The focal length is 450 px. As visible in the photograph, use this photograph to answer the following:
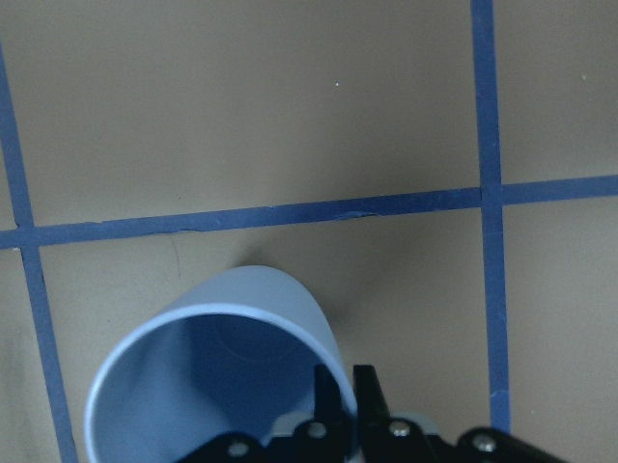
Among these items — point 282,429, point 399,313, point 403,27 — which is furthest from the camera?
point 399,313

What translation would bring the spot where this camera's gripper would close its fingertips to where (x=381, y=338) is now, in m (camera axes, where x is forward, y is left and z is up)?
(0.069, -0.024, 0.004)

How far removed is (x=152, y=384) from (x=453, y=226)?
0.497 feet

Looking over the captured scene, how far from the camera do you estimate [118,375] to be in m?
0.15

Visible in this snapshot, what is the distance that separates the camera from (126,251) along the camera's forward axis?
0.751 feet

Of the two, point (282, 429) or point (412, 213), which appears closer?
point (282, 429)

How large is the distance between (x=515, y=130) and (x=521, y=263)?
0.211 ft

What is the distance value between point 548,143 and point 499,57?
0.05 meters

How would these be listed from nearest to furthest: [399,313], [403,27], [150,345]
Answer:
[150,345], [403,27], [399,313]

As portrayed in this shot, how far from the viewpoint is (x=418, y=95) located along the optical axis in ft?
0.69

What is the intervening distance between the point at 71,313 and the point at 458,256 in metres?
0.20

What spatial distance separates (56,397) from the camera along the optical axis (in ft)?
0.80

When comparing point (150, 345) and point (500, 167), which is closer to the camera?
point (150, 345)

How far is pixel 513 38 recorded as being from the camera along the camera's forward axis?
7.98 inches

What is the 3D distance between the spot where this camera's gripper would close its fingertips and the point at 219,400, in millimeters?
68

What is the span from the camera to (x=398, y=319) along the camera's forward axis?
0.23 meters

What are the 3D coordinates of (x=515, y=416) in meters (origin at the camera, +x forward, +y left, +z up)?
(0.232, -0.106, -0.095)

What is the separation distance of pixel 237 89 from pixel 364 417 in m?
0.16

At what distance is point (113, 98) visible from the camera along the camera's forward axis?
0.22 metres

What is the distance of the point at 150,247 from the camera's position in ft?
0.75

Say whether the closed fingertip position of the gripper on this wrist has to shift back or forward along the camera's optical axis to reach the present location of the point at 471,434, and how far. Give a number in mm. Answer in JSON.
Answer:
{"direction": "back", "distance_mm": 52}

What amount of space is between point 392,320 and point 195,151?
0.13 m

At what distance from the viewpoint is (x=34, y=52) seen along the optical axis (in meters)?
0.21

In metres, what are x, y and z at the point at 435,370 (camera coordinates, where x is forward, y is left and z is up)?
(0.230, -0.064, -0.071)

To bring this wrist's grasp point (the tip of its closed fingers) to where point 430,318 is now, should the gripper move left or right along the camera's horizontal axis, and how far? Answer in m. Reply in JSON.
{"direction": "right", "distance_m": 0.048}

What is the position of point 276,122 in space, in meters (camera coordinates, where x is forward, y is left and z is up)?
(0.214, 0.016, 0.053)

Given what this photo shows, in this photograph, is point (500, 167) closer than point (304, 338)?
No
